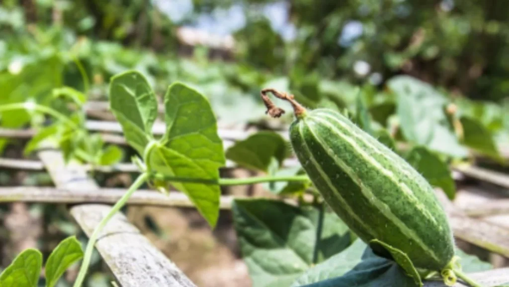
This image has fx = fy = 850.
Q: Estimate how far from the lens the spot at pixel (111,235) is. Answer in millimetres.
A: Roughly 366 mm.
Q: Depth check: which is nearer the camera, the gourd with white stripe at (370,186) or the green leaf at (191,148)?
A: The gourd with white stripe, I think.
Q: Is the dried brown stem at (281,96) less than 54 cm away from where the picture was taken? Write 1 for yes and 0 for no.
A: 1
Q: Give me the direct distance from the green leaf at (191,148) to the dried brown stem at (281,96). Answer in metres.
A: That's roughly 0.060 m.
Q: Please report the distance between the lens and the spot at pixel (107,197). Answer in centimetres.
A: It's 42.7 cm away.
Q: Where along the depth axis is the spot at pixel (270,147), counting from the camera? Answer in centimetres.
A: The spot at pixel (270,147) sits about 46.1 cm away.
